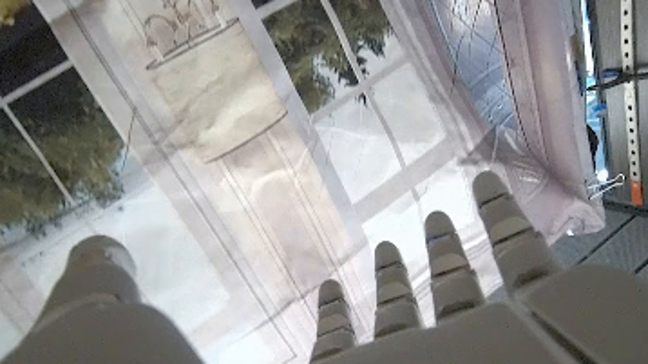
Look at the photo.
- Please tell me the depth of the point at [91, 182] as seen from the camera.
- 43.5 centimeters.
- Range to the point at [440, 64]?
- 61.3 centimeters.
- What distance separates the point at [379, 91] from the camera?
- 54.5 centimeters.
- Which one is deeper in the image, the point at [417, 258] or the point at [13, 55]?
- The point at [417, 258].
